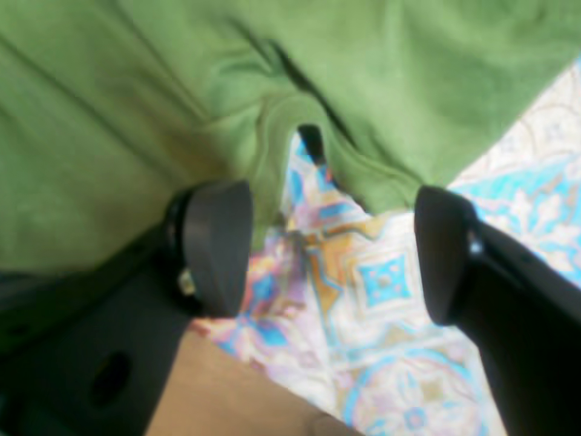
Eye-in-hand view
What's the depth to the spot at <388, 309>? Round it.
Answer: approximately 8 inches
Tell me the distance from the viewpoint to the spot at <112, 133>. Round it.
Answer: approximately 8 inches
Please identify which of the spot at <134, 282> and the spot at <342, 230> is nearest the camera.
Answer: the spot at <134, 282>
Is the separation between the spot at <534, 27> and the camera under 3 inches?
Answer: no
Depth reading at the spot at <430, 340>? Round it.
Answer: approximately 8 inches
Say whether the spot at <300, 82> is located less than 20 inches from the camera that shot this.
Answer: yes
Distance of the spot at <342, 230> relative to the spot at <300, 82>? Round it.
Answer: approximately 3 inches
